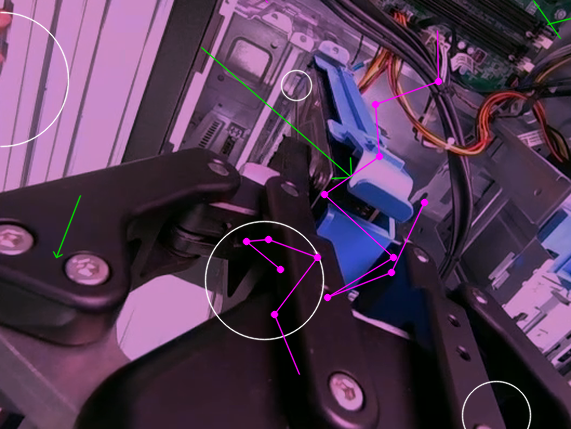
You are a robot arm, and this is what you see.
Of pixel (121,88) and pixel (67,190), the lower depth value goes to pixel (67,190).
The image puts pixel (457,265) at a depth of 13.1in.
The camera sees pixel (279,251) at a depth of 3.6in.
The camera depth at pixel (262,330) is 3.0in.
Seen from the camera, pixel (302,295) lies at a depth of 3.1in.
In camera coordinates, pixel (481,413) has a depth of 2.8in.
